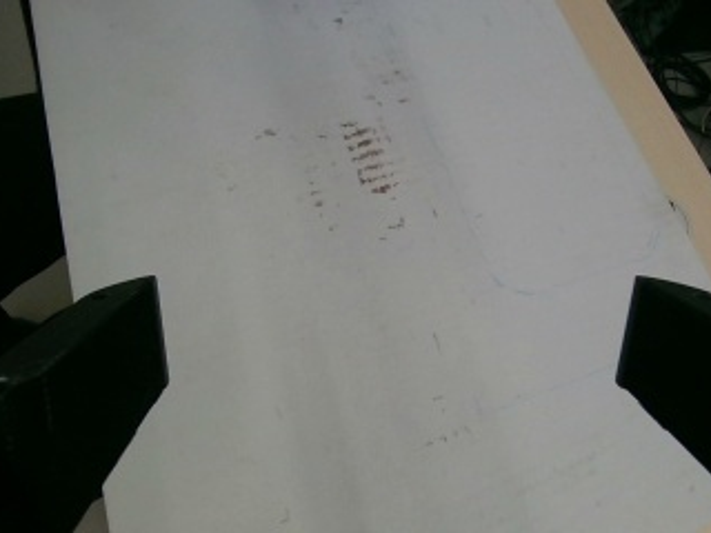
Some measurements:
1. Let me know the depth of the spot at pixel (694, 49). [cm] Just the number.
152.4
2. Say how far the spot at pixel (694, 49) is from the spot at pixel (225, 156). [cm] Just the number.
173.9
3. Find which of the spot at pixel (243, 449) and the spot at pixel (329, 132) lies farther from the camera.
spot at pixel (329, 132)
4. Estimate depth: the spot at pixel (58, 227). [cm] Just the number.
49.6
